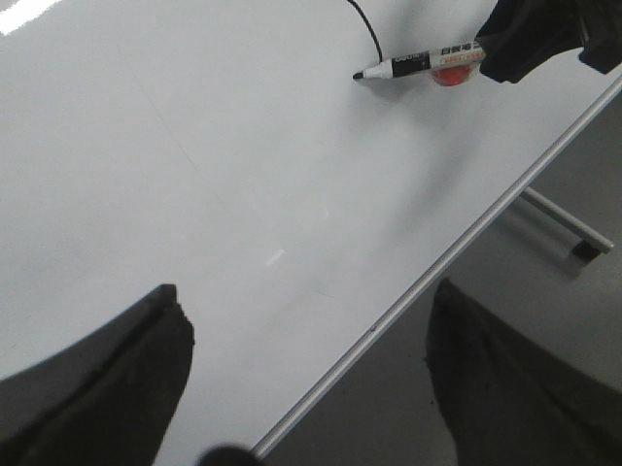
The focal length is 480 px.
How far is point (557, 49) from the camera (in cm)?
31.6
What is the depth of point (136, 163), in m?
0.30
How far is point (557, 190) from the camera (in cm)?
128.5
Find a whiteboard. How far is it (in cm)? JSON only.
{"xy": [195, 145], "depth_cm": 32.3}
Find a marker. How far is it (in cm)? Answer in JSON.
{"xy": [467, 53], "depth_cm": 35.2}
